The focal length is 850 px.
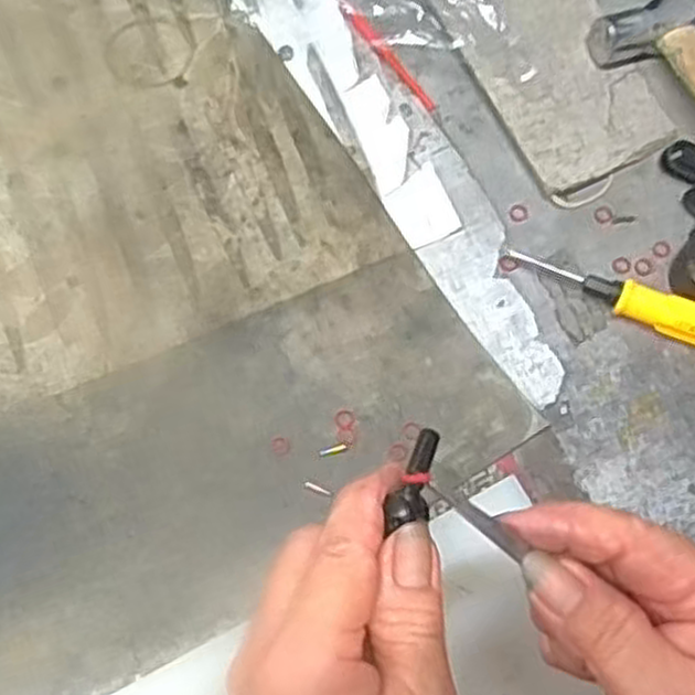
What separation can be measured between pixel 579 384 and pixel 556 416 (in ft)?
0.06

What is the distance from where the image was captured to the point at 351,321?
370mm

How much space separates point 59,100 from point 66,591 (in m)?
0.23

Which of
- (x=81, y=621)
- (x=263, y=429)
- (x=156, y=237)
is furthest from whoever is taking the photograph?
(x=156, y=237)

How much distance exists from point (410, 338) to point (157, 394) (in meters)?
0.11

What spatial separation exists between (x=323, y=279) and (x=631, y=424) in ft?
0.47

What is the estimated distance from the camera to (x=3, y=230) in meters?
0.38

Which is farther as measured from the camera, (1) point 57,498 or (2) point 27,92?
(2) point 27,92

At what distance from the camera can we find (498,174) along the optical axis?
40.5cm

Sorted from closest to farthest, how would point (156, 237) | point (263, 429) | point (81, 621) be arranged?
point (81, 621), point (263, 429), point (156, 237)

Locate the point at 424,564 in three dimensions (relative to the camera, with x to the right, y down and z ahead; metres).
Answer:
(0.022, 0.062, 0.234)

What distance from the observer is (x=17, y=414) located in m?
0.35

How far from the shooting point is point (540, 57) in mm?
424

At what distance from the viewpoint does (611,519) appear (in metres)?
0.24

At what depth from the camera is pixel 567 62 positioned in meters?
0.43

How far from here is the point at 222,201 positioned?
1.280ft

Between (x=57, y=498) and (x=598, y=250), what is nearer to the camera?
(x=57, y=498)

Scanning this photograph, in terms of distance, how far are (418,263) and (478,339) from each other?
0.04 meters

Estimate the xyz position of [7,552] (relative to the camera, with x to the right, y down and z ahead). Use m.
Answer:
(-0.134, 0.081, 0.325)

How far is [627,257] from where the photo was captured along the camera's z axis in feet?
1.28

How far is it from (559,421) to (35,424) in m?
0.22

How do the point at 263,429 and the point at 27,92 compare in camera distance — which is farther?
the point at 27,92

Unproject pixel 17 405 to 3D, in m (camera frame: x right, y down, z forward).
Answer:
(-0.137, 0.025, 0.350)
